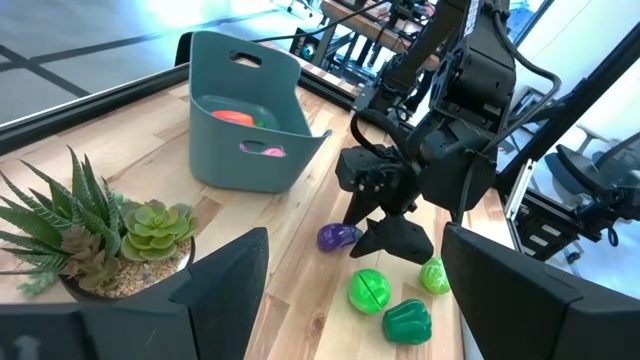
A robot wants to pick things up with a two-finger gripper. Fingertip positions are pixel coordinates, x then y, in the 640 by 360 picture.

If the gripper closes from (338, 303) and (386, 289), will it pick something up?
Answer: Yes

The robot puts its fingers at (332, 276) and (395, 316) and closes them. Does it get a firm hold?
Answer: No

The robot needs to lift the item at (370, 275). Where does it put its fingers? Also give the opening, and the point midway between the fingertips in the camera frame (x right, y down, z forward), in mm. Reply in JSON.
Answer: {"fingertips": [[336, 286], [390, 305]], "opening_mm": 71, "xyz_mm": [49, 136, 390]}

